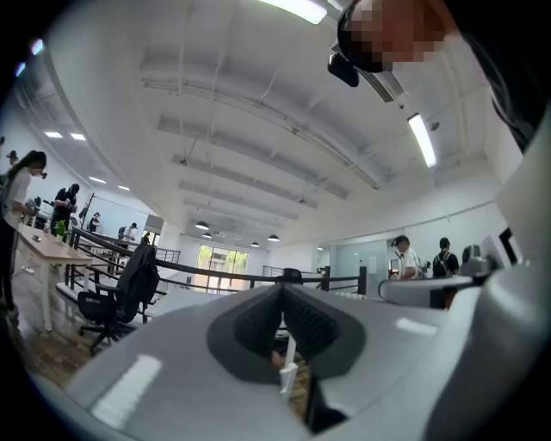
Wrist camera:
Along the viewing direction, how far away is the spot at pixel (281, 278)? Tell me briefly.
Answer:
Approximately 5.7 feet.
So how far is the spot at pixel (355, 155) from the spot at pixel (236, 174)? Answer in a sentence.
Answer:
That's roughly 10.8 feet.
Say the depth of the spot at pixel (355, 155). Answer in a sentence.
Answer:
That's 7.4 feet.
